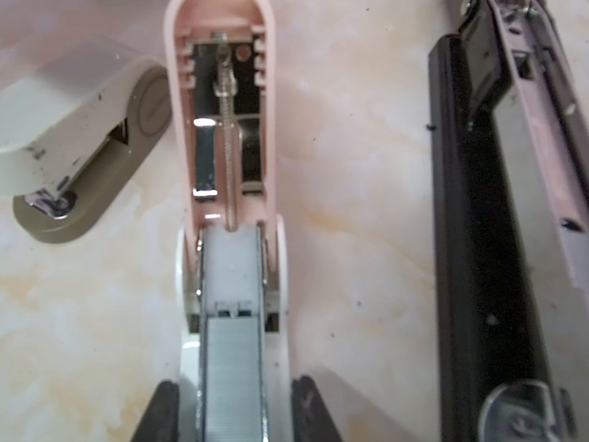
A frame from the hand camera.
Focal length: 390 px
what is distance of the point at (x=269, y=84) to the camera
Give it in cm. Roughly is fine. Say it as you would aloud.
eight centimetres
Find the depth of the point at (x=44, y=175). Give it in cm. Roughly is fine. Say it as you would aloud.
nine centimetres
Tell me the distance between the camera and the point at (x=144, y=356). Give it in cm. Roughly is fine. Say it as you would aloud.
eleven centimetres
